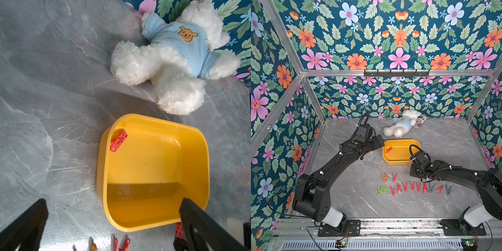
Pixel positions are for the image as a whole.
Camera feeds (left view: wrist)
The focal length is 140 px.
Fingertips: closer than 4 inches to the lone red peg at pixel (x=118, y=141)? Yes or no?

no

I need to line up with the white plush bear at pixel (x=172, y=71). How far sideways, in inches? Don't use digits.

right four inches

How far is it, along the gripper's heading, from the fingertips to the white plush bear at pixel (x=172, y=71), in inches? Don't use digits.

eight inches

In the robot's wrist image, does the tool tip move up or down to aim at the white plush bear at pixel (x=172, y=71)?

up

